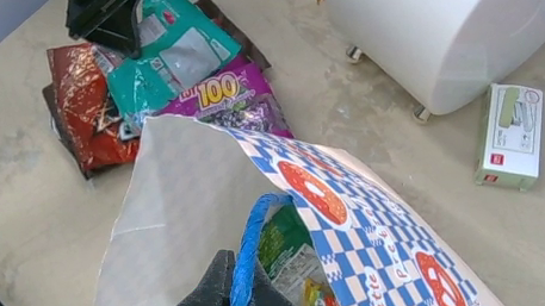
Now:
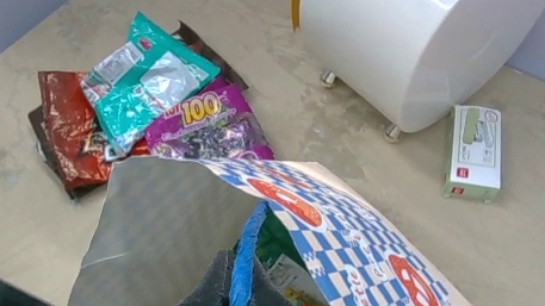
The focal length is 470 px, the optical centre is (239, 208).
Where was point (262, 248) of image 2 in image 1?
[285, 236]
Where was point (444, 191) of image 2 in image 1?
[476, 178]
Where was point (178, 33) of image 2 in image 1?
[197, 5]
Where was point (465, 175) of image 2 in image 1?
[500, 162]
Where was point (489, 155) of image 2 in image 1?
[527, 140]
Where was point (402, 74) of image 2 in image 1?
[434, 56]
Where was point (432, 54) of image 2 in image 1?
[468, 33]
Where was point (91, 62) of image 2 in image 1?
hidden
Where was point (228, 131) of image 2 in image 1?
[246, 114]
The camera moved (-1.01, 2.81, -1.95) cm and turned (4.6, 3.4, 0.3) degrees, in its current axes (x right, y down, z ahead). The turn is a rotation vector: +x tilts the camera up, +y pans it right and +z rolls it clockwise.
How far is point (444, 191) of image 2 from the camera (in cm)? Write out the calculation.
Match in image 1: (476, 178)
Lens distortion: small
Without the rotation = (476, 178) rotated by (-4.6, -3.4, -0.3) degrees = (442, 215)
Shift in y = 215 - 191 = 24 px
Pixels from centre = 215 - 208 = 7 px
Depth = (focal length · move down - pixels from centre · move ahead) / shift = (470 · 2.81 - 7 · (-1.95)) / 24 = (1320.7 - (-13.65)) / 24 = 1334.35 / 24 = 55.6 cm
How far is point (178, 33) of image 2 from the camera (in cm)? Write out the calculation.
Match in image 1: (197, 5)
Lens distortion: small
Without the rotation = (197, 5) rotated by (-4.6, -3.4, -0.3) degrees = (169, 47)
Shift in y = 47 - 33 = 14 px
Pixels from centre = 47 - 208 = -161 px
Depth = (focal length · move down - pixels from centre · move ahead) / shift = (470 · 2.81 - (-161) · (-1.95)) / 14 = (1320.7 - 313.95) / 14 = 1006.75 / 14 = 71.9 cm
